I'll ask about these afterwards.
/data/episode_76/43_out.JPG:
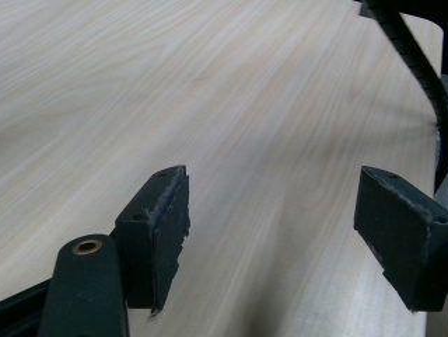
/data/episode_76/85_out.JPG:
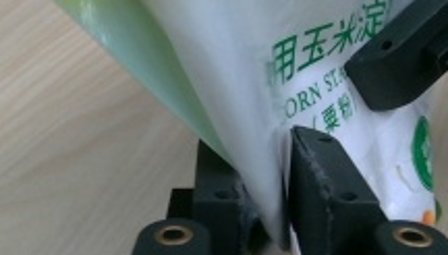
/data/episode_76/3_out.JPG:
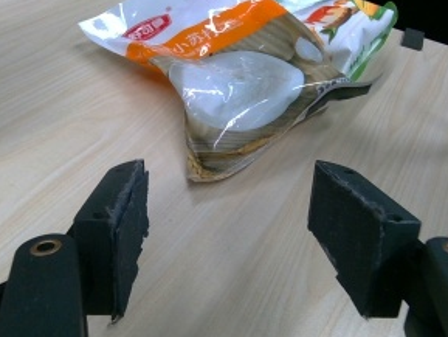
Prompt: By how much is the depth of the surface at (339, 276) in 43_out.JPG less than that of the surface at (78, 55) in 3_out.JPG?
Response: 14.0 cm

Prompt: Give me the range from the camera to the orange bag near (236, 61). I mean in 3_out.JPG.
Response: 24.4 cm

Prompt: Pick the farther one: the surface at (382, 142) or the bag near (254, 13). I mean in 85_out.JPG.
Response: the surface at (382, 142)

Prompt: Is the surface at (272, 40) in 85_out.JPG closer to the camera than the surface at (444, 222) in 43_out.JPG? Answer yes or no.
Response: no

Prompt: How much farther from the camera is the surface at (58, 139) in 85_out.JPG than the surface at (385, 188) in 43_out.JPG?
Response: 13.1 cm

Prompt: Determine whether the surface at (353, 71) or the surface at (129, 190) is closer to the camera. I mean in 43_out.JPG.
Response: the surface at (129, 190)

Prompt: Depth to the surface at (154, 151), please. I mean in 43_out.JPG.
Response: 19.5 cm

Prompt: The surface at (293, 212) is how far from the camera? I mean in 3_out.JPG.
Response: 20.3 cm

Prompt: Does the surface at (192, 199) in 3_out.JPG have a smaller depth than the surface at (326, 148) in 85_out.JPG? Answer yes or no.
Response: no

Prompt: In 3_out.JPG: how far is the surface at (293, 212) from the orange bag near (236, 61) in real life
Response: 11.6 cm

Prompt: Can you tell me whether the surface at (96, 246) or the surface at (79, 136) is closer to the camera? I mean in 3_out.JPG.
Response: the surface at (96, 246)

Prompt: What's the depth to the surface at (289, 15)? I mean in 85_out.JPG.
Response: 8.8 cm

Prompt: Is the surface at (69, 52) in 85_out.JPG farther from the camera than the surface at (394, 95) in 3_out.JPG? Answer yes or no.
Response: no

